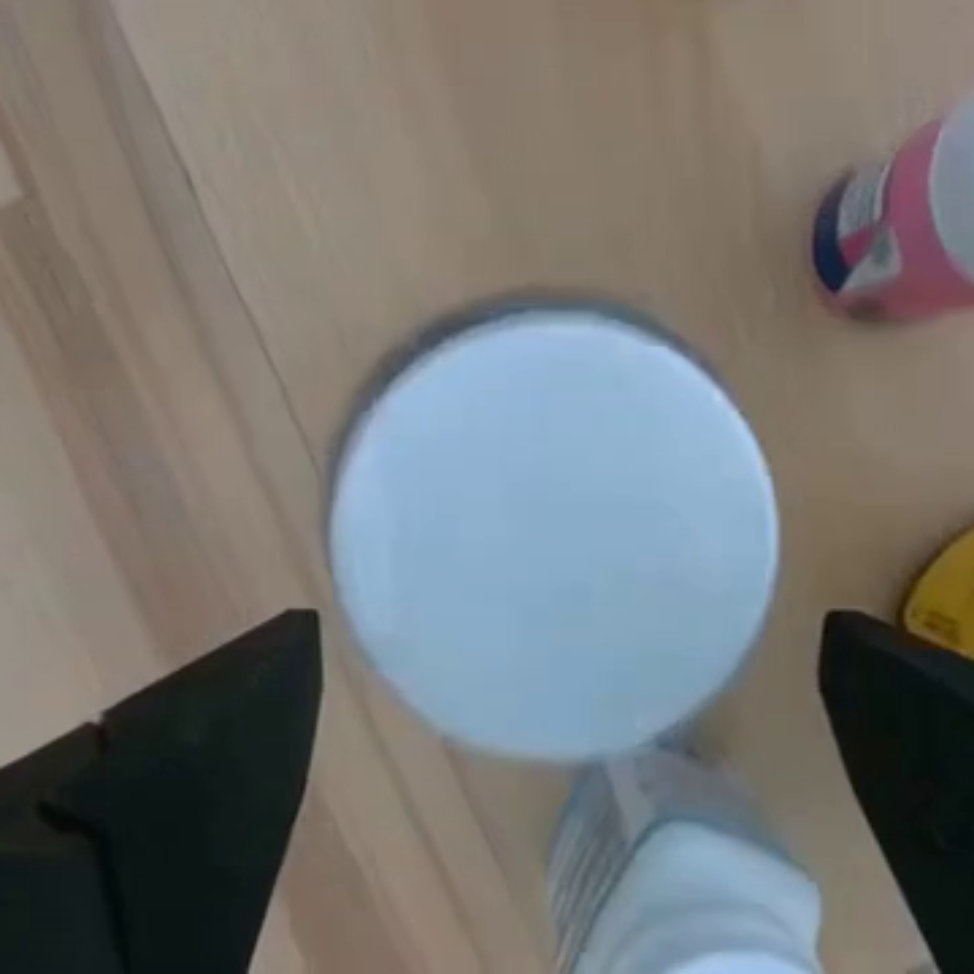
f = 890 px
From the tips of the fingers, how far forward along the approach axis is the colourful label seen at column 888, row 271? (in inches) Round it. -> 3 in
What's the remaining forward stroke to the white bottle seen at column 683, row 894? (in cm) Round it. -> 2 cm
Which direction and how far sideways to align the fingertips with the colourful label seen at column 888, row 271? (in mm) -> Right: 66 mm
